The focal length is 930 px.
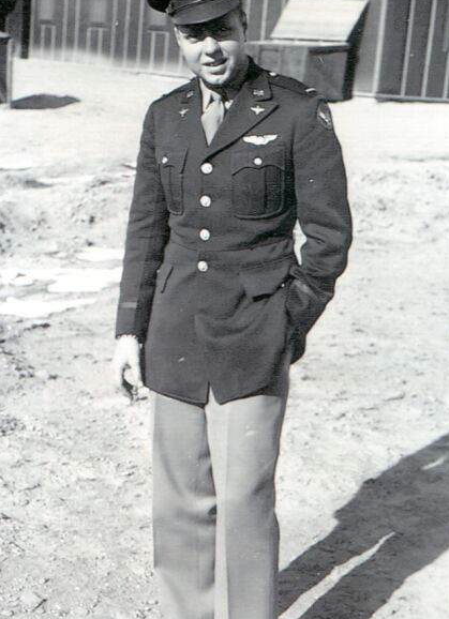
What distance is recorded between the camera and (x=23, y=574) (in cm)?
284

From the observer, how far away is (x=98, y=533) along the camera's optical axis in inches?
123

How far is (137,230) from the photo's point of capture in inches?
93.8

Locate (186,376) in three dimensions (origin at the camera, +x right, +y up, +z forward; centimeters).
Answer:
(-9, -16, 226)

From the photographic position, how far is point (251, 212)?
218 cm

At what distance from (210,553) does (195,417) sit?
39 centimetres

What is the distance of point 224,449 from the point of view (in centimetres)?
220

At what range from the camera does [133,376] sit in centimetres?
242

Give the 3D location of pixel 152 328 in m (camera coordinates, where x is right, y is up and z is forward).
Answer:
(-0.18, -0.05, 2.38)

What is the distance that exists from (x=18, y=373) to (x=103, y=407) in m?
0.56

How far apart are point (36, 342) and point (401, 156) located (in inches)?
212

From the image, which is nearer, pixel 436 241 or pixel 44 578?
pixel 44 578

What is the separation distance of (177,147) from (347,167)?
6.73m

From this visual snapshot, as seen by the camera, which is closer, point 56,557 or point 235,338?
point 235,338

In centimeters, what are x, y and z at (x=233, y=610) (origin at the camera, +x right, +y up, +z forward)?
(2, -74, 227)

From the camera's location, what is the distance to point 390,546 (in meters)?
3.21

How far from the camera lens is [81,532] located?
313 cm

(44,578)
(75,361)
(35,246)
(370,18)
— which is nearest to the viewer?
(44,578)

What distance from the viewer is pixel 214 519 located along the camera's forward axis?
2408 millimetres

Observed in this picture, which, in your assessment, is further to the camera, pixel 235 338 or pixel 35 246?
pixel 35 246

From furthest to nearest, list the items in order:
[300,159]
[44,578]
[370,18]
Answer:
[370,18] → [44,578] → [300,159]

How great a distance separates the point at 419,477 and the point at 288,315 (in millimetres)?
1774

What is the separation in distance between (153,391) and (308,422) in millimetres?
1917
